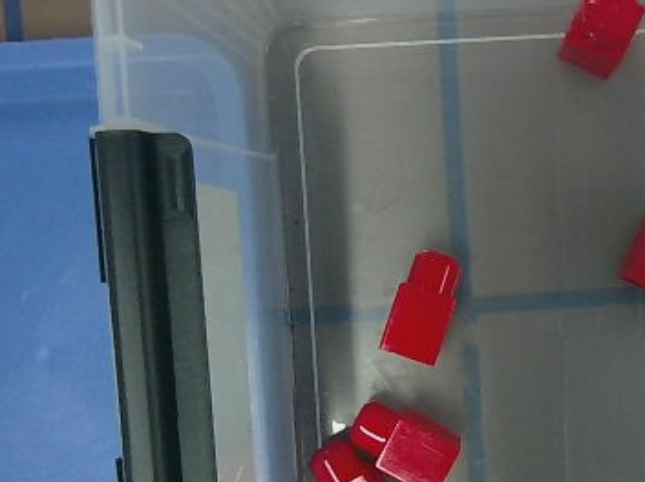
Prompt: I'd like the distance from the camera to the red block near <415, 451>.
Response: About 444 millimeters

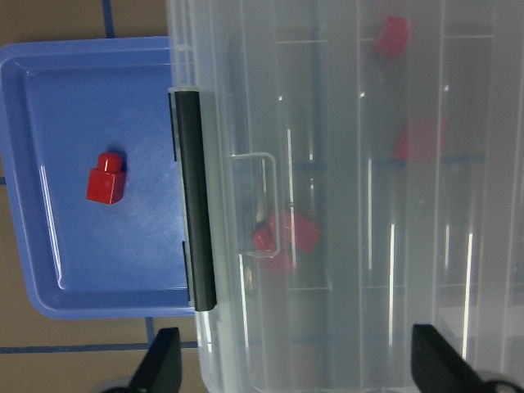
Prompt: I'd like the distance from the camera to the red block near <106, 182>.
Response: About 438 millimeters

